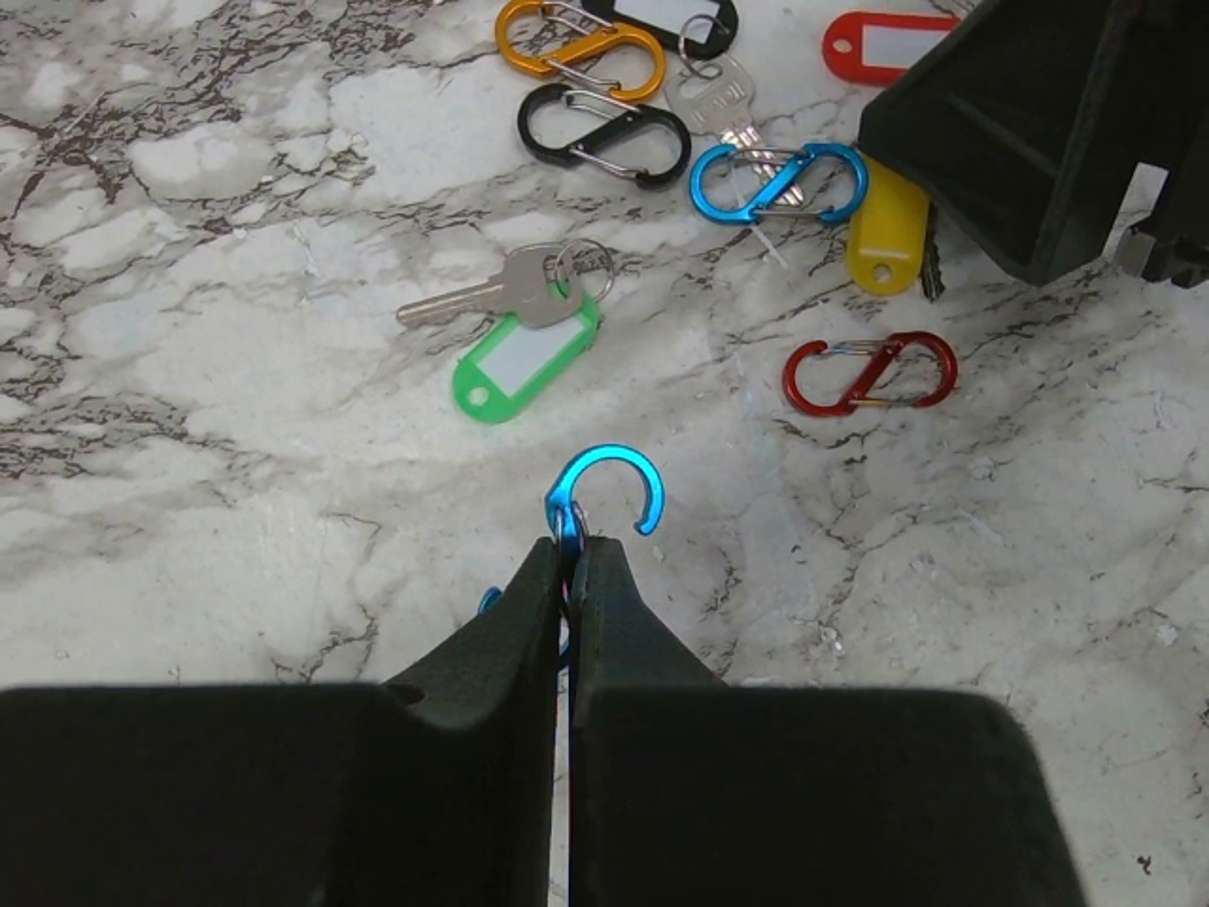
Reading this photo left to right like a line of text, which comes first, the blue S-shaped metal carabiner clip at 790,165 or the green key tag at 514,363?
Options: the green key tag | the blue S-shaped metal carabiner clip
the green key tag
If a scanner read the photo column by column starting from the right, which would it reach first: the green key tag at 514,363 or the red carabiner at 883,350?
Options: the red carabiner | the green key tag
the red carabiner
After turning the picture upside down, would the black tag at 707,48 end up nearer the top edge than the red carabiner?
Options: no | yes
no
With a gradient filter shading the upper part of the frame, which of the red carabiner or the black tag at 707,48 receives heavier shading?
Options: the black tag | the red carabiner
the black tag
